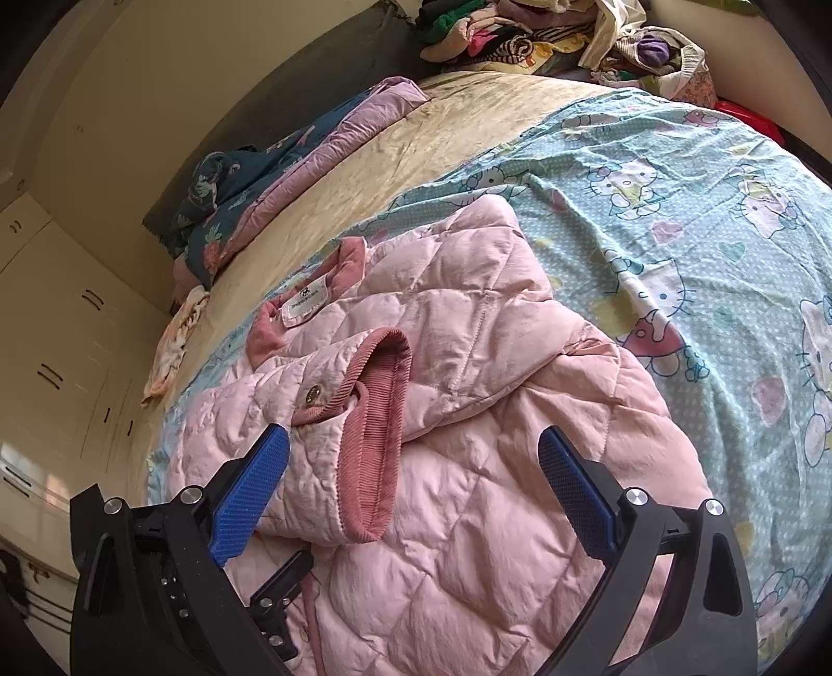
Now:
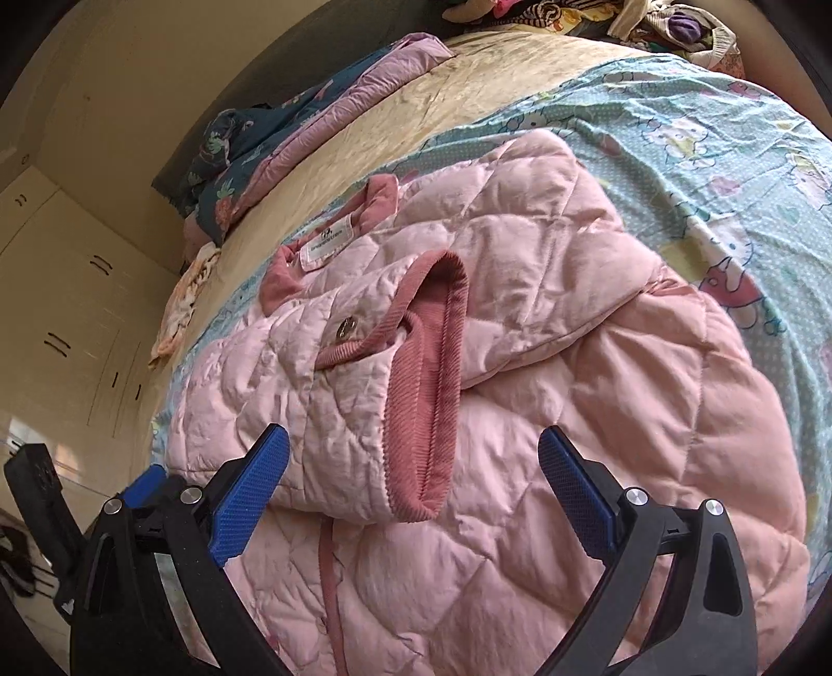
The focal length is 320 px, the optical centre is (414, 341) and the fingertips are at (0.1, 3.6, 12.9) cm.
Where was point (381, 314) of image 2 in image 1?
[337, 387]
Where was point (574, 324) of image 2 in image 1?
[495, 388]
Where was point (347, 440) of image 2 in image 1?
[313, 482]
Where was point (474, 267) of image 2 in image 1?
[417, 338]
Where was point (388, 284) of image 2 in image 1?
[342, 361]
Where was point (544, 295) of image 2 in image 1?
[472, 363]
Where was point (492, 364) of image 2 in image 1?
[428, 422]
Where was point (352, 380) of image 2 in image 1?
[316, 437]
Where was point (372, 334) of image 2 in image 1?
[330, 402]
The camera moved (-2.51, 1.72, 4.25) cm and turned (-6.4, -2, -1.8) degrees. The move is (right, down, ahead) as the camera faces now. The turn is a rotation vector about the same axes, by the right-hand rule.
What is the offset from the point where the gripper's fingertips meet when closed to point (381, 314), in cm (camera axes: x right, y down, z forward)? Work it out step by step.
In image 1: (337, 387)
Lens distortion: small
With the camera's turn undone = (337, 387) rotated by (6.4, 2, 1.8) degrees = (349, 349)
Parallax in y = 349 − 314 = 35 px
Pixels from centre = 349 − 341 = 8 px
Depth = (focal length × move down − pixels from centre × move ahead) / parallax = (320 × 1.72 − 8 × 4.25) / 35 = (550.4 − 34) / 35 = 516.4 / 35 = 14.8 cm
Right of the camera = (x − centre x) × depth / focal length = (381 − 414) × 14.8 / 320 = -1.5 cm
Down from the camera = (y − centre y) × depth / focal length = (314 − 341) × 14.8 / 320 = -1.2 cm
Offset = (right, down, depth) − fingertips = (-1.5, -1.2, 14.8) − (0.1, 3.6, 12.9) = (-1.6, -4.8, 1.9) cm
Is that point where the fingertips would close? no
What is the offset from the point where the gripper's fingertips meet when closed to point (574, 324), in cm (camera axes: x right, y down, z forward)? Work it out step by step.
In image 1: (495, 388)
Lens distortion: too large to triangulate
Estimated depth ≈ 14.4 cm
Right of the camera ≈ 7.9 cm
Down from the camera ≈ -0.8 cm
Offset = (right, down, depth) − fingertips = (7.9, -0.8, 14.4) − (0.1, 3.6, 12.9) = (7.8, -4.4, 1.5) cm
Is that point where the fingertips would close? no
